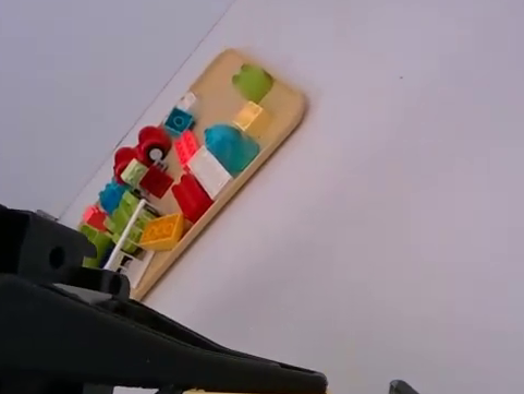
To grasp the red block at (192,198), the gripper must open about 0.032 meters.
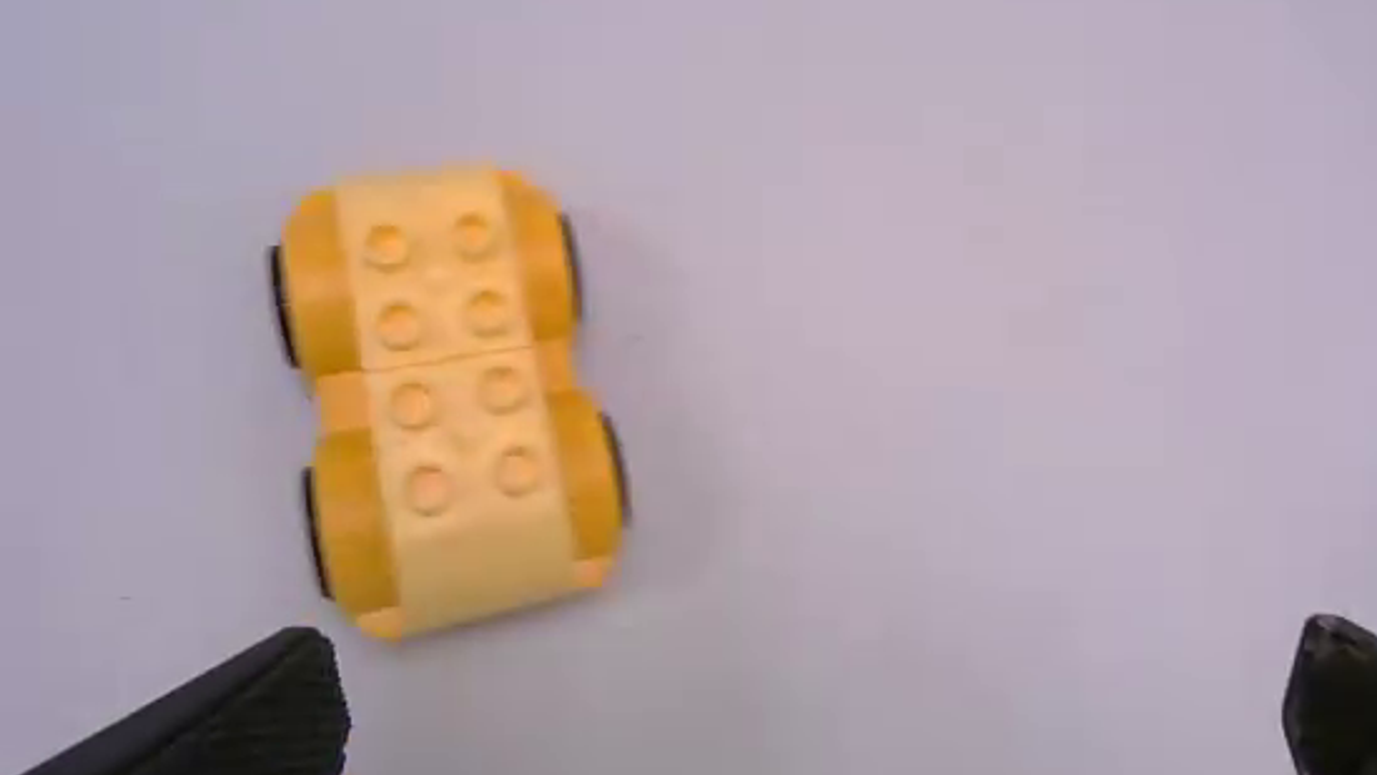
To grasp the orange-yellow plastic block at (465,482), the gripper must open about 0.049 meters.
